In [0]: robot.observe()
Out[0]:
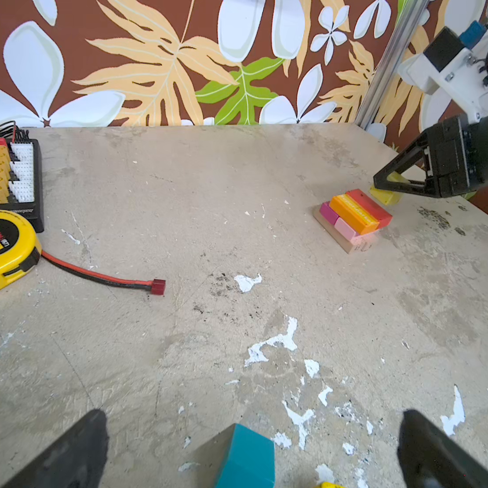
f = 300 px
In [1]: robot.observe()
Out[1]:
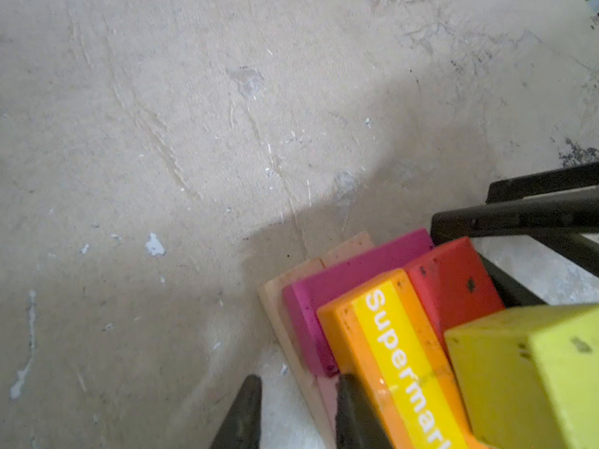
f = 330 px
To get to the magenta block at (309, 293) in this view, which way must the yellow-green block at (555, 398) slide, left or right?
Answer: left
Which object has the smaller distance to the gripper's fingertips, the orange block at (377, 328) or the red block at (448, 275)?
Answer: orange block
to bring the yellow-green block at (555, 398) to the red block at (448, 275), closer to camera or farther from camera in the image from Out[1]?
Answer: farther
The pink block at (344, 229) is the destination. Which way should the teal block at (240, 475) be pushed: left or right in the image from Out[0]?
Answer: right
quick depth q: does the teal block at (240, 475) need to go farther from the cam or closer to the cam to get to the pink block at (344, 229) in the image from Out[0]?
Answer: farther
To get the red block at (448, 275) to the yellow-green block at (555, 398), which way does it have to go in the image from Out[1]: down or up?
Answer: down
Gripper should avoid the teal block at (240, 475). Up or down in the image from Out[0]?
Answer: up
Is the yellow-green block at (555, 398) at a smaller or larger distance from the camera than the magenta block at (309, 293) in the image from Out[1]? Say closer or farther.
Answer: closer
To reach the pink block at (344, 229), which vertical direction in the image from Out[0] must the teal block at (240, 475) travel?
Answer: up
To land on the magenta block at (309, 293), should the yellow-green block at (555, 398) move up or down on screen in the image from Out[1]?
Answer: up
